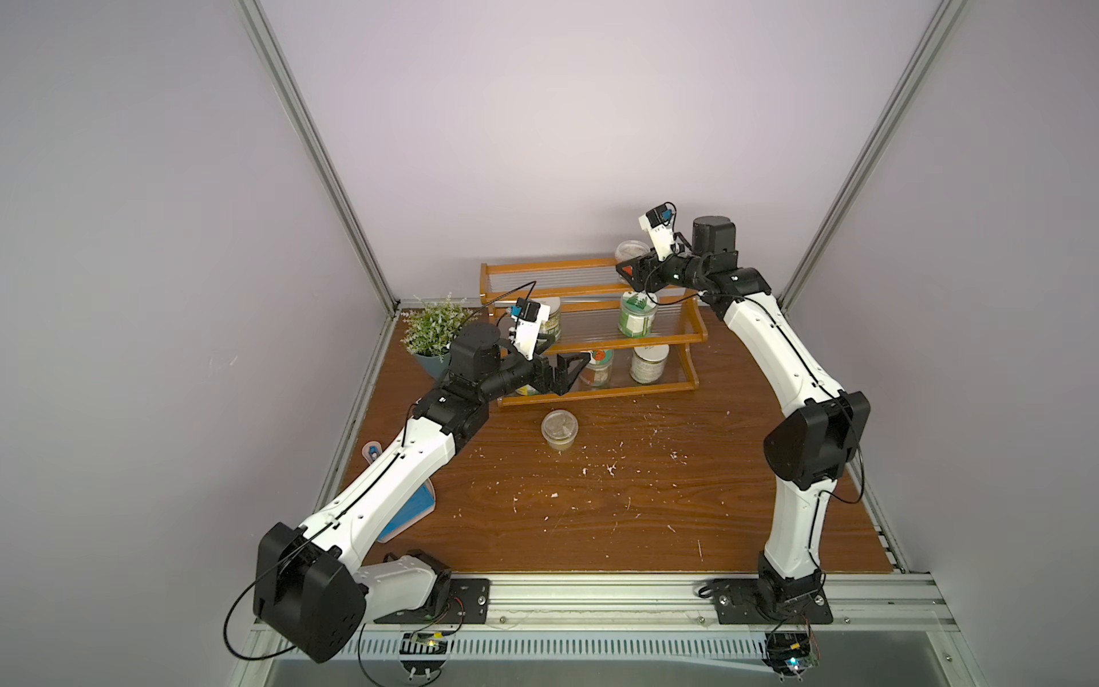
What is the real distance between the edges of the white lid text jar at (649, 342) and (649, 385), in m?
0.11
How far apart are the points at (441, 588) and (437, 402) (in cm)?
32.3
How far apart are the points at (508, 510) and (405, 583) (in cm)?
29.8
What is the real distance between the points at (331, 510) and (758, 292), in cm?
61.4
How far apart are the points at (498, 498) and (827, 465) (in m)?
0.61
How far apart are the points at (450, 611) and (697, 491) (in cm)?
52.8
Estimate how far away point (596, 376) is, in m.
1.00
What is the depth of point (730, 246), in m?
0.65
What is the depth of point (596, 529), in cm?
83.3
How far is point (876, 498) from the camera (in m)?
0.91
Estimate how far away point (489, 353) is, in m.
0.57
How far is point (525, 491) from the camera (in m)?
0.88
